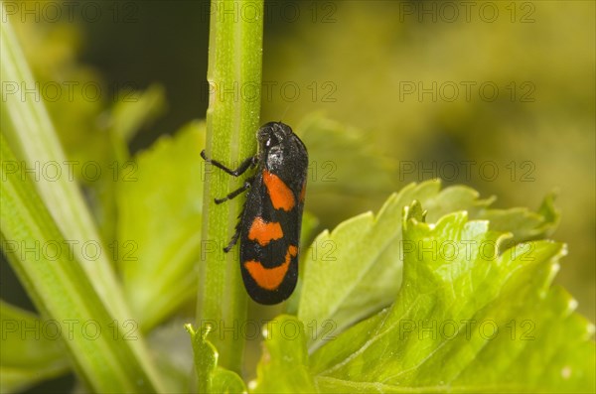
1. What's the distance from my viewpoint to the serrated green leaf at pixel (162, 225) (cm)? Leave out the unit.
7.1
